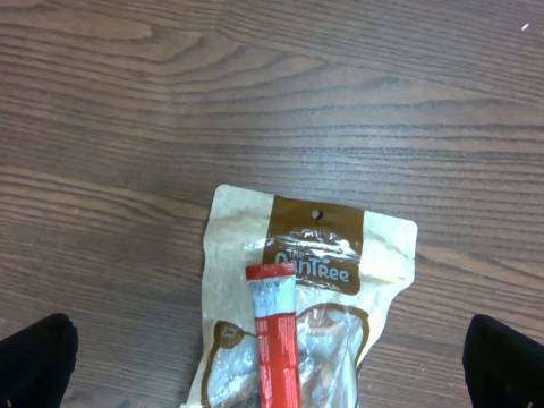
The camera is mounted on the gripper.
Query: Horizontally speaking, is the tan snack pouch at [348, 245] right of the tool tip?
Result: yes
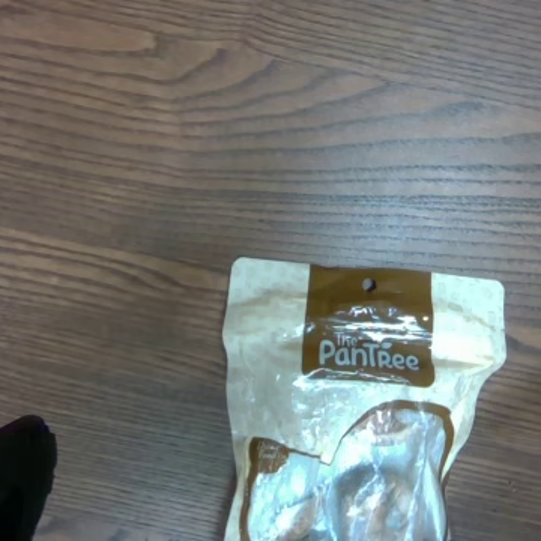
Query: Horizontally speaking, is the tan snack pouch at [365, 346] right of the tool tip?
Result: yes
